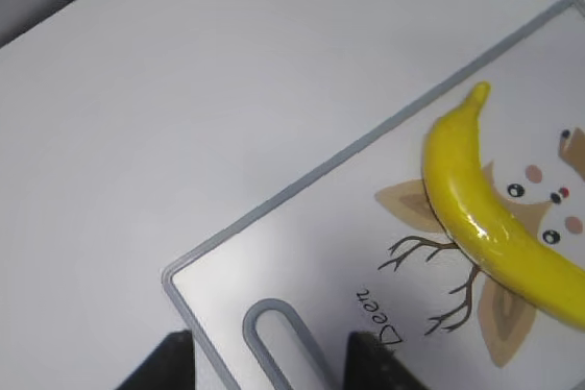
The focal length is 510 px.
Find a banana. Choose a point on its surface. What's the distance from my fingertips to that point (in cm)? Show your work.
Where the fingertips would meet: pixel (269, 372), depth ≈ 12.0 cm
Banana: pixel (467, 208), depth ≈ 32.0 cm
Ahead = object depth - fingertip depth = 32.0 - 12.0 = 20.0 cm
Right of the fingertips ≈ 12.7 cm
Down from the fingertips ≈ -4.9 cm
Straight-line distance = √(ahead² + right² + down²) = √(20.0² + 12.7² + (-4.9)²) = 24.2 cm
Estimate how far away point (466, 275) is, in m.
0.349
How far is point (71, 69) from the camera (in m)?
0.379
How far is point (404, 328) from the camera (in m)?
0.347
